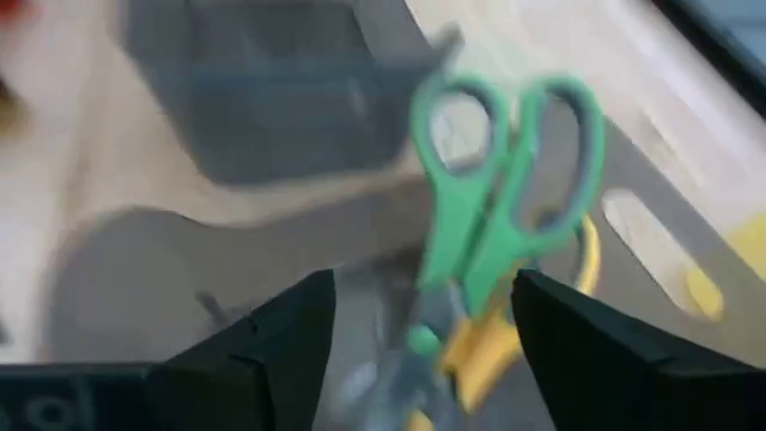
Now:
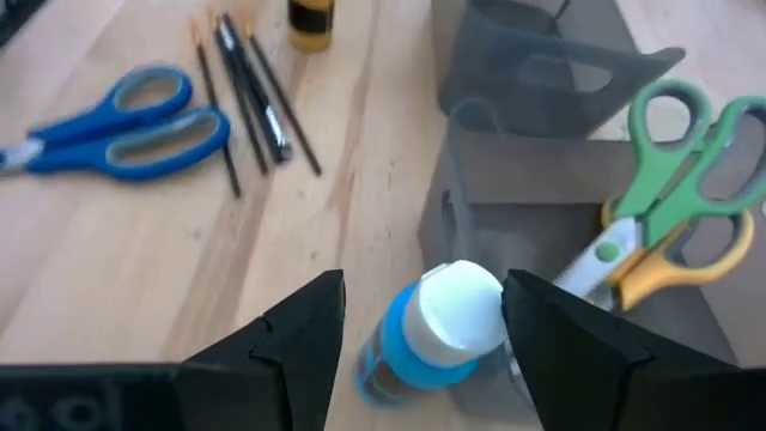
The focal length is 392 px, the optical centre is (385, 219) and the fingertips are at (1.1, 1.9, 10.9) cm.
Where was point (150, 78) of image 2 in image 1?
out of view
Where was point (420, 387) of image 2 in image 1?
out of view
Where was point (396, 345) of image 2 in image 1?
out of view
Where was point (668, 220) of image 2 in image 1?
[488, 275]
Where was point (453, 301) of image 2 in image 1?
out of view
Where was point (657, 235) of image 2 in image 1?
[480, 298]
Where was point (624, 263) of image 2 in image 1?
[454, 343]
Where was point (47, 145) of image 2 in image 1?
out of view
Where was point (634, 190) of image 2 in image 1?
[440, 241]
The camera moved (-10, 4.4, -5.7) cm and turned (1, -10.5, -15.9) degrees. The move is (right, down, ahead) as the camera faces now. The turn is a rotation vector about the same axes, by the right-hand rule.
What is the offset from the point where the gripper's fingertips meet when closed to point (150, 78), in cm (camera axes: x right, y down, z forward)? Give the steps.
Same point in image 1: out of view, so can't triangulate
Depth by eye ≈ 24.8 cm
Right of the camera ≈ -15.1 cm
Down from the camera ≈ -9.0 cm
Offset = (right, down, depth) − fingertips = (-15.1, -9.0, 24.8) − (1.1, 1.9, 10.9) = (-16.2, -10.9, 13.9) cm
Between the fingers? no
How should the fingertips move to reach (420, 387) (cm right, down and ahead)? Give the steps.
Same point in image 1: out of view, so can't triangulate
Depth by eye ≈ 12.5 cm
Right of the camera = (x − centre x) × depth ÷ focal length = (420 − 385) × 12.5 ÷ 392 = 1.1 cm
Down from the camera = (y − centre y) × depth ÷ focal length = (387 − 219) × 12.5 ÷ 392 = 5.4 cm
Offset = (right, down, depth) − fingertips = (1.1, 5.4, 12.5) − (1.1, 1.9, 10.9) = (0.0, 3.5, 1.6) cm
Between the fingers? no
